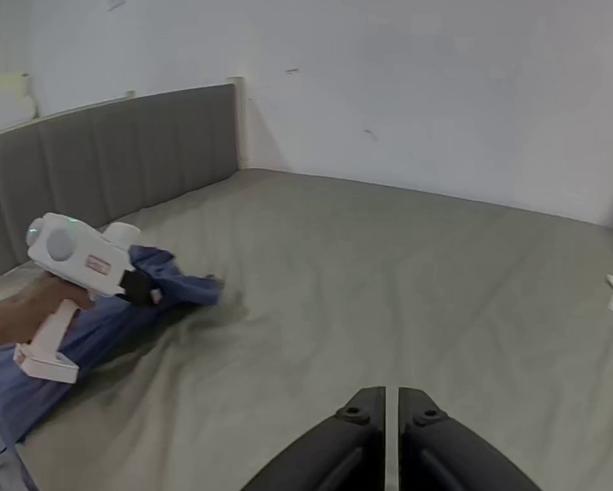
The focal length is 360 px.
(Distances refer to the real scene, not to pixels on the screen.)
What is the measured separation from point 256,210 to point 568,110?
95.1 cm

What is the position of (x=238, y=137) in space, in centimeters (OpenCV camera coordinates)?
(-29.6, -44.4, 147.9)

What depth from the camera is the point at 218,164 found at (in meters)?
1.420

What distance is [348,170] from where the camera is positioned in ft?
4.268

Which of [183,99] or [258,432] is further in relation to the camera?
[183,99]

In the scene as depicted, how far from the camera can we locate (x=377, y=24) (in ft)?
3.354

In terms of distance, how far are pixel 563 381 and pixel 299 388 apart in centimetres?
36.3

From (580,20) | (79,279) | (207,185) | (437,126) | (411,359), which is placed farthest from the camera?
(207,185)

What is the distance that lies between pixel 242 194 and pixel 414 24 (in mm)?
773

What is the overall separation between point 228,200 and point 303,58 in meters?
0.583

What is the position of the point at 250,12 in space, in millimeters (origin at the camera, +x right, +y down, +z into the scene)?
(-271, -921, 1278)

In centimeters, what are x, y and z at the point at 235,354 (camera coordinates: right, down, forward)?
(-10.9, 15.8, 52.2)

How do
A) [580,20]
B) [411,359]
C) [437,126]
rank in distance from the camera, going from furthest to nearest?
[437,126] > [580,20] > [411,359]

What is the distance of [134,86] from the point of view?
188.4 centimetres

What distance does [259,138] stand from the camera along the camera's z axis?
148.5 centimetres

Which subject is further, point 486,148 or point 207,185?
point 207,185

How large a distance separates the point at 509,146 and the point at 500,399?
824 millimetres

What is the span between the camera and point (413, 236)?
83.3 centimetres

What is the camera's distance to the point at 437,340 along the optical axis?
506 mm

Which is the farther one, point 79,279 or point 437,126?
point 437,126

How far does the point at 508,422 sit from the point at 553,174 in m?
0.840

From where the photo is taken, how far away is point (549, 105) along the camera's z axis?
819 millimetres

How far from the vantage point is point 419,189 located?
1.165 meters
